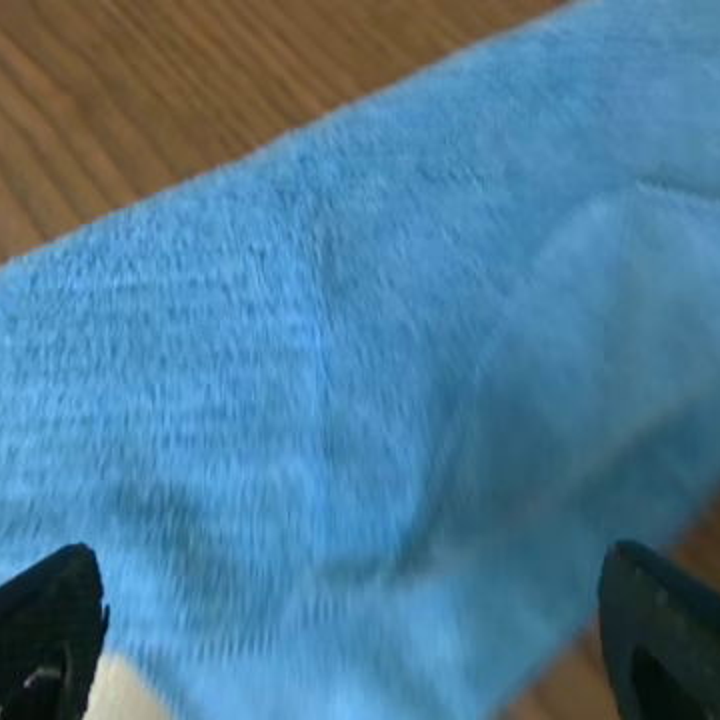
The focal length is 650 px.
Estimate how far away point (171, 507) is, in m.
0.191
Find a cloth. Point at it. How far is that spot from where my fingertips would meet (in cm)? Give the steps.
Where the fingertips would meet: pixel (340, 594), depth ≈ 9.5 cm
Cloth: pixel (413, 361), depth ≈ 19.2 cm
Ahead = object depth − fingertip depth = 19.2 − 9.5 = 9.7 cm
Right of the fingertips ≈ 2.1 cm
Down from the fingertips ≈ -3.3 cm
Total distance = √(ahead² + right² + down²) = √(9.7² + 2.1² + (-3.3)²) = 10.5 cm
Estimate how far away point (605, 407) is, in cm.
18.7
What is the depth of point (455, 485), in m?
0.186
